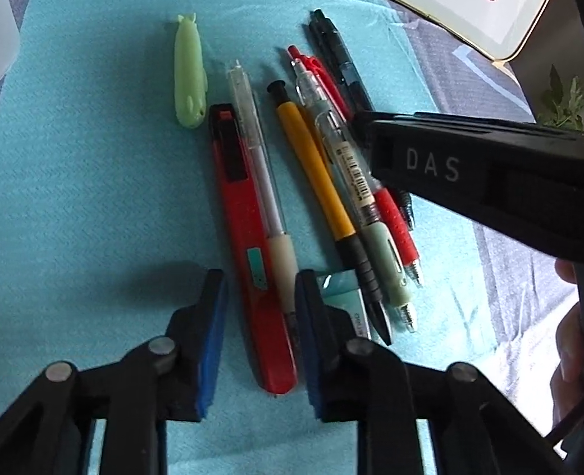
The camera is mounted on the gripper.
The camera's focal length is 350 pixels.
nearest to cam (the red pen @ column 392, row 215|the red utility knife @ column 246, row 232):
red utility knife
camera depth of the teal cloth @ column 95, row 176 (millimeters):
122
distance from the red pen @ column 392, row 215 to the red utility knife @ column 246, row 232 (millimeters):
70
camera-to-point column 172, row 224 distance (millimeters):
130
